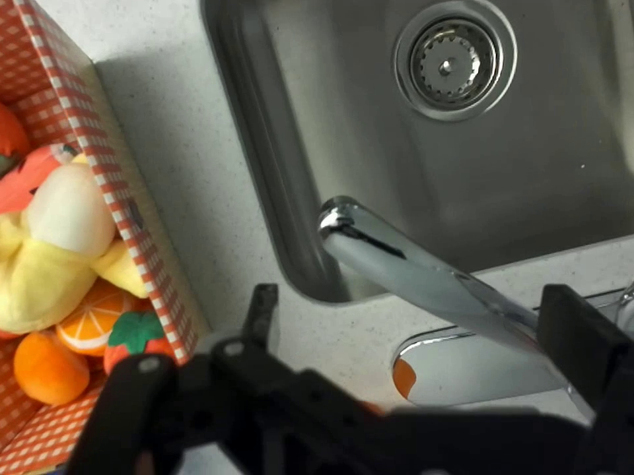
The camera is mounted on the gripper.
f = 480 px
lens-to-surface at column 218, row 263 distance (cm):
36.8
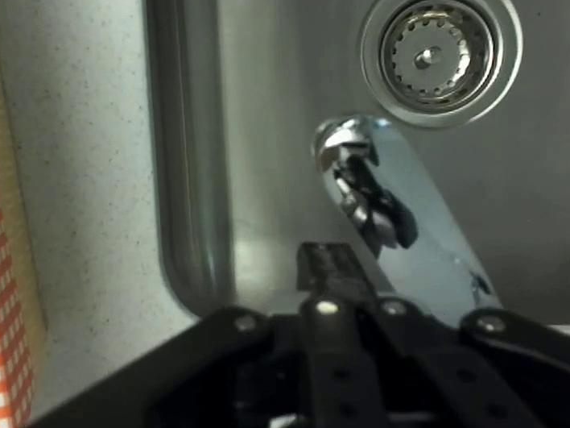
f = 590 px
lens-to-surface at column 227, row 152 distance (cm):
45.0
